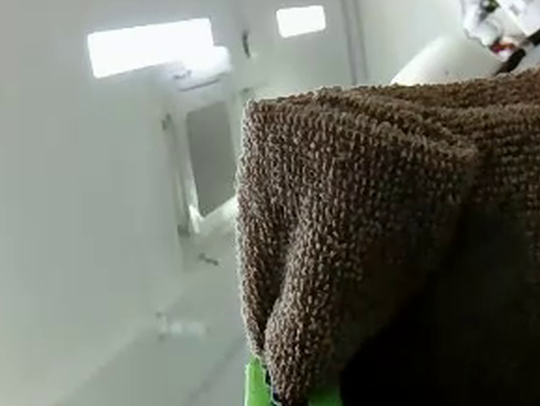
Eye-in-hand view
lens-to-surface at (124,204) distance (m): 2.63
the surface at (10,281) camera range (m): 2.03
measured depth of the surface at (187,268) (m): 3.05
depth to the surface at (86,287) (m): 2.39
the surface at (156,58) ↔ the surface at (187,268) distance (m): 0.94
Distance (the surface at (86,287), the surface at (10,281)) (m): 0.40
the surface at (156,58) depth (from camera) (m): 2.88
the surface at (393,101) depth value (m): 0.12
